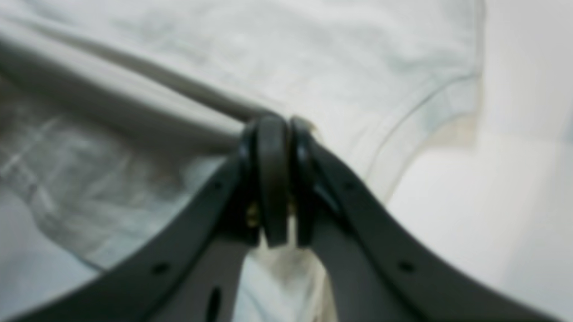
* **the surface at column 336, row 188 or the surface at column 414, row 40 in front:** surface at column 336, row 188
* **the surface at column 480, row 112 distance from lens (m):** 0.194
* **3D dist the surface at column 78, row 203 to the surface at column 480, row 112 (m):** 0.246
* **dist the surface at column 336, row 188 to the surface at column 212, row 21 (m):** 0.157
